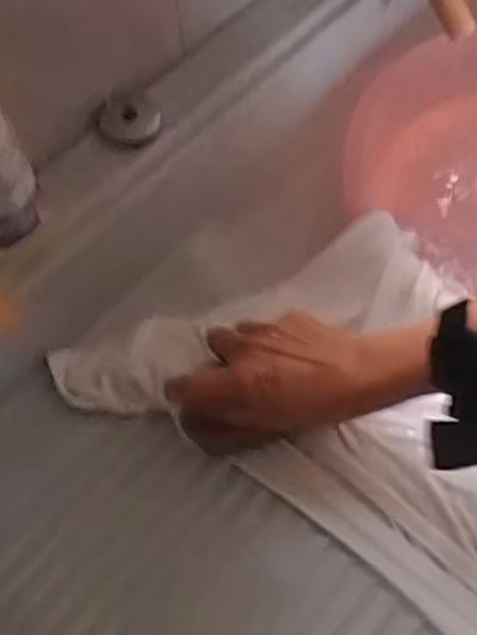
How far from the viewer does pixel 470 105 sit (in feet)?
2.391

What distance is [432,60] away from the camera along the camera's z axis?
718 millimetres

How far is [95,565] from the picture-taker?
1.622ft

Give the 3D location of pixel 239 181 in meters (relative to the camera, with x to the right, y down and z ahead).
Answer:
(0.003, -0.120, 0.648)

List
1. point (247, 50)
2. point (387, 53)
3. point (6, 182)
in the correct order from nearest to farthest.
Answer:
1. point (6, 182)
2. point (247, 50)
3. point (387, 53)

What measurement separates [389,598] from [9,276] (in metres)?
0.337

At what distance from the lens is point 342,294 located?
611mm

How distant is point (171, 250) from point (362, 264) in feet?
0.531

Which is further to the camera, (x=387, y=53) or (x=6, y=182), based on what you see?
(x=387, y=53)

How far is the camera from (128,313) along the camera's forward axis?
0.609 m

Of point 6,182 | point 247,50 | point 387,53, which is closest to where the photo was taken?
point 6,182

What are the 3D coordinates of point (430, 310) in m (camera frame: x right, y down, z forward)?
(0.158, -0.005, 0.582)

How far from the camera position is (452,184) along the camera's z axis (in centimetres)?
70.9

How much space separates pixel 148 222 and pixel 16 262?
11.1cm

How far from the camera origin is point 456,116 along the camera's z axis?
72.9 centimetres

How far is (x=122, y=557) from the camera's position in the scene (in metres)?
0.491

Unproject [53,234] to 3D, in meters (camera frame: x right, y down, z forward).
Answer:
(-0.133, -0.060, 0.547)

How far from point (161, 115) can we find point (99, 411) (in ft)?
0.781

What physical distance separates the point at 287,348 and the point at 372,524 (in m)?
0.129

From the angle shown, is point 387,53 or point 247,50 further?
point 387,53

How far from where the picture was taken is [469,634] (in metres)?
0.417

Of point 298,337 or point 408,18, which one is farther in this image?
point 408,18

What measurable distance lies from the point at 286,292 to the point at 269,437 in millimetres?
165
